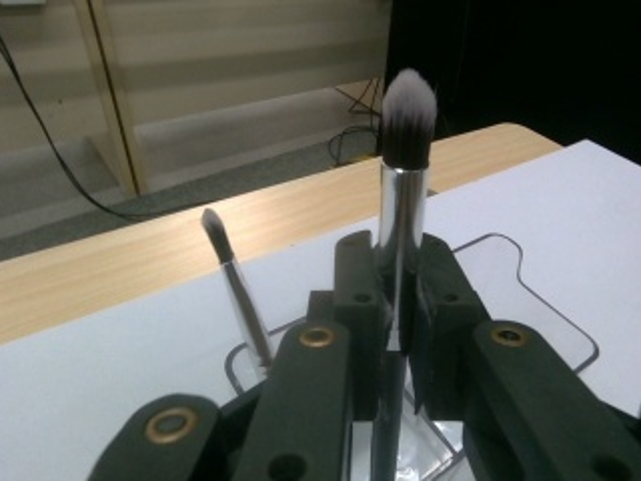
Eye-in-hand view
### Is the organizer at pixel x=541, y=309 less than 600 mm from the camera? (yes/no)
yes

### Is the big brush at pixel x=403, y=201 less than 54 mm from the camera? (yes/no)
no

### Is point x=55, y=205 less than 2300 mm from the camera? (yes/no)
yes

### Is point x=11, y=447 less than 400 mm from the camera? (yes/no)
yes

